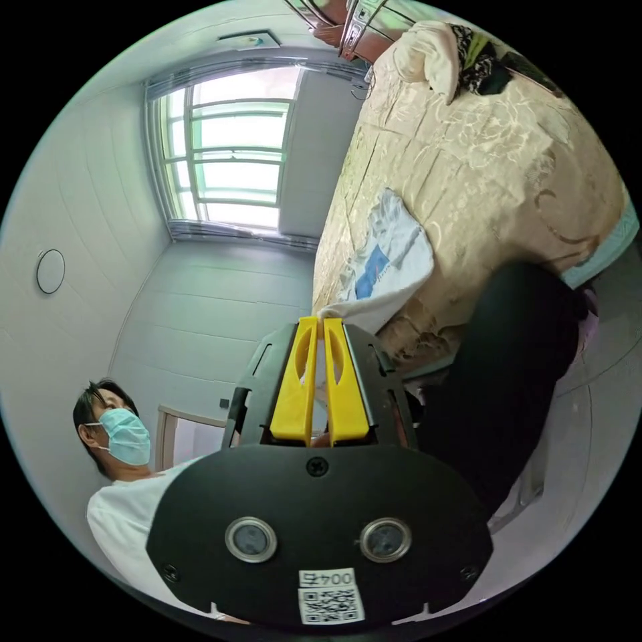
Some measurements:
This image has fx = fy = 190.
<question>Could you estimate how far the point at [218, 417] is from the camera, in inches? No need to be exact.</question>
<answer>Close to 91 in.</answer>
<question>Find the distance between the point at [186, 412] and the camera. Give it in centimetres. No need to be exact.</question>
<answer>That's 219 cm.</answer>
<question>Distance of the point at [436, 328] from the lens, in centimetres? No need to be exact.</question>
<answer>I'd estimate 47 cm.</answer>
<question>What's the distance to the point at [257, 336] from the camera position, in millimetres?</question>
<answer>I'd estimate 2929 mm.</answer>
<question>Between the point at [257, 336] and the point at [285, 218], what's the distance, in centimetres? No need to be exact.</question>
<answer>Approximately 236 cm.</answer>
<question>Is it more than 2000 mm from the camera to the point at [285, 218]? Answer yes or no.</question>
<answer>Yes.</answer>
